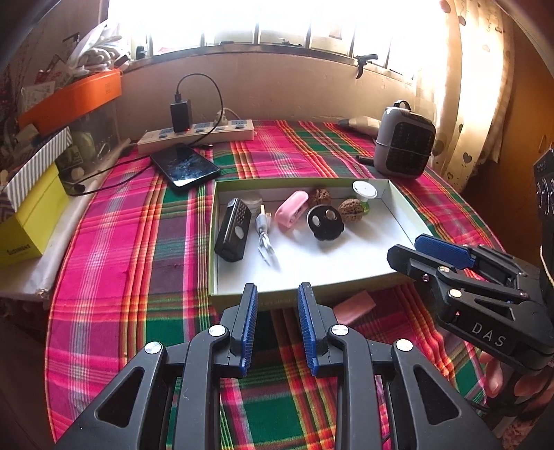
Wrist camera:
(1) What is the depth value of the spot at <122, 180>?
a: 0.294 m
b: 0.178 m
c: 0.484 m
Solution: a
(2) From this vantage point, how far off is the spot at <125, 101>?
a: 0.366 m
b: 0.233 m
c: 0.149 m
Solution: a
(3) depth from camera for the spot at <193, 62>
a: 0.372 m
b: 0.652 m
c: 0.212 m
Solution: a
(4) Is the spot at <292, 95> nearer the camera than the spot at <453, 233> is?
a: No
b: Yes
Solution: a
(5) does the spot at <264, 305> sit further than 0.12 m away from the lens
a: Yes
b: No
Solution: a
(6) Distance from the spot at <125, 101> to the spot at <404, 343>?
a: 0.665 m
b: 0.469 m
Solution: a
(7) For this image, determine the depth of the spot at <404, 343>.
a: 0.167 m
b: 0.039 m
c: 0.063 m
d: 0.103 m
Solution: c
